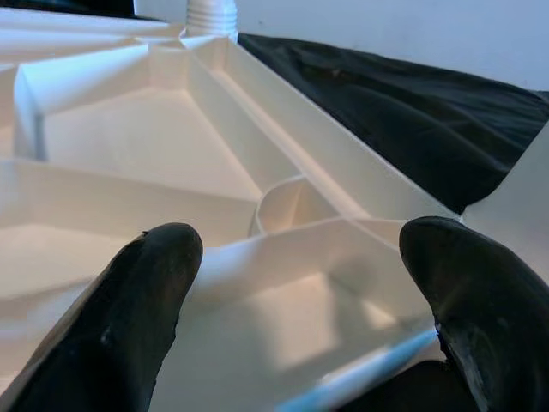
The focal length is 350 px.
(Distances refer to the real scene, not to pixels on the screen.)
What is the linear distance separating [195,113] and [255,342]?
0.192 metres

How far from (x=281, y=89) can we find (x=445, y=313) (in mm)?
218

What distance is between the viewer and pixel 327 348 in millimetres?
133

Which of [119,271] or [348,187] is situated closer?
[119,271]

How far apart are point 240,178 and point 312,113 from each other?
0.239ft

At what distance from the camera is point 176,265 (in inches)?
3.34

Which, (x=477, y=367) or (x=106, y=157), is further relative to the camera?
(x=106, y=157)

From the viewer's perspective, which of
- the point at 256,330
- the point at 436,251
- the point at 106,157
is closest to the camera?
the point at 436,251

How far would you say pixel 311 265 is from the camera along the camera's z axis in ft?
0.510

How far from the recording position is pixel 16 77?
21.4 cm

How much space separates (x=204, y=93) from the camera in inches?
10.49

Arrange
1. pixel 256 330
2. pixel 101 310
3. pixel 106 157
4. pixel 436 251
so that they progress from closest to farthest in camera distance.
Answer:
pixel 101 310, pixel 436 251, pixel 256 330, pixel 106 157

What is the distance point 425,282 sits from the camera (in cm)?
9.2

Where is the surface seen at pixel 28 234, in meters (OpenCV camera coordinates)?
(-0.107, 0.014, 0.150)

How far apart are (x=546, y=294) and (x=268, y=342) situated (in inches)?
3.58

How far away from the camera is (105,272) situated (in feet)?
0.231

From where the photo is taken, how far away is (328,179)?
22.2 cm

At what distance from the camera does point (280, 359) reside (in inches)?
4.93

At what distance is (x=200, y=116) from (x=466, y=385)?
23.9 centimetres

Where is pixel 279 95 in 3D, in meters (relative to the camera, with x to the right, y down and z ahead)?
(0.004, -0.082, 0.268)

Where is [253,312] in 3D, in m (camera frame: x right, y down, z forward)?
(-0.008, 0.044, 0.138)

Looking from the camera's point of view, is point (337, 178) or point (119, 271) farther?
point (337, 178)

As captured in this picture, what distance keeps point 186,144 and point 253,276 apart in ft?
0.402
